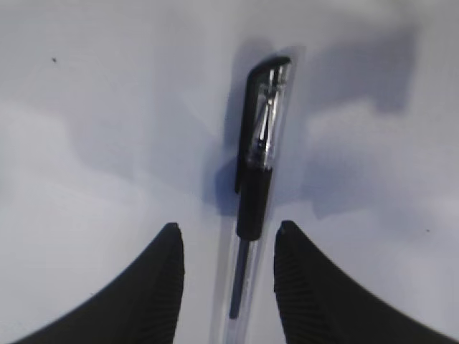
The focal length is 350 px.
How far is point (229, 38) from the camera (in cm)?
11.3
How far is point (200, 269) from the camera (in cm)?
15.4
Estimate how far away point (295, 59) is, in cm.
11.6
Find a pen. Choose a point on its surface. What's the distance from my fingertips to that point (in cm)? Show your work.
Where the fingertips would meet: at (227, 232), depth ~ 12.1 cm
Pen: at (267, 80), depth ~ 11.1 cm
Ahead = object depth - fingertip depth = 11.1 - 12.1 = -1.0 cm
Right of the fingertips ~ 1.3 cm
Down from the fingertips ~ -5.0 cm
Distance = sqrt(ahead**2 + right**2 + down**2) = sqrt((-1.0)**2 + 1.3**2 + (-5.0)**2) = 5.3 cm
